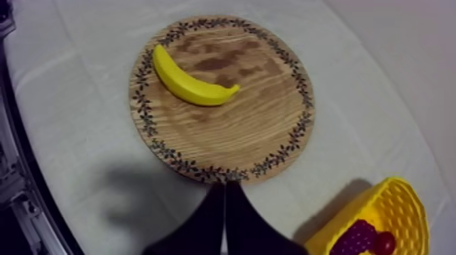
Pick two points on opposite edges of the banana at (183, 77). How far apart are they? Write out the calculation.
True size ≈ 12.5 cm
Edge pixels: (153, 62), (227, 100)
Apparent size = √((227 - 153)² + (100 - 62)²) = 83 px
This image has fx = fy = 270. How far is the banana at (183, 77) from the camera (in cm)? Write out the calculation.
Distance from the camera = focal length · true size / apparent size = 270 · 12.5 / 83 = 40.7 cm
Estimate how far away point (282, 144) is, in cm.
40.1
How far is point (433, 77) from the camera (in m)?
0.454
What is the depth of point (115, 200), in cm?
32.5
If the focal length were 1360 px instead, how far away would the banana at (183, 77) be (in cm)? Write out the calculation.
Distance from the camera = focal length · true size / apparent size = 1360 · 12.5 / 83 = 204.8 cm
